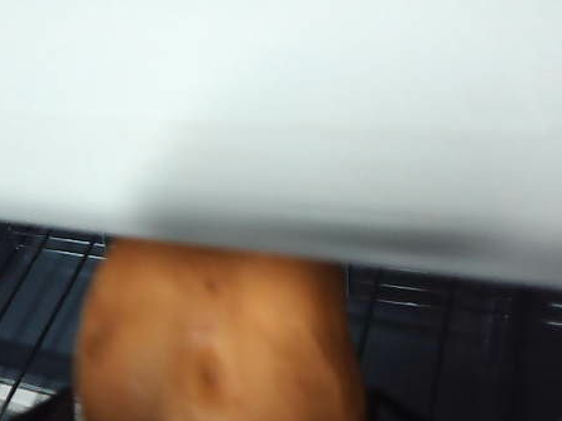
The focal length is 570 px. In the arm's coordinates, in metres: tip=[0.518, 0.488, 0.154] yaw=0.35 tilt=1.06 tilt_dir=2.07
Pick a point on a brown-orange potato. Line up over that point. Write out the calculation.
Brown-orange potato: at (219, 393)
Going straight down, the gripper lands at: (228, 400)
Gap right in the image ≈ 0.007 m
Gap up in the image ≈ -0.016 m
Image right, in the arm's axes = (cos(yaw), sin(yaw)) = (cos(0.35), sin(0.35)) = (0.939, 0.343)
Image up, in the arm's axes = (-sin(yaw), cos(yaw)) = (-0.343, 0.939)
Move = gap right × image right + gap up × image up = 0.007 × (0.939, 0.343) + (-0.016) × (-0.343, 0.939) = (0.012, -0.013) m
Goal = tip + move = (0.518, 0.488) + (0.012, -0.013) = (0.530, 0.475) m
Distance to move = √(0.012² + (-0.013)²) = 0.018 m
Lined up before moving (within 0.02 m)? 0.018 < 0.02, so yes
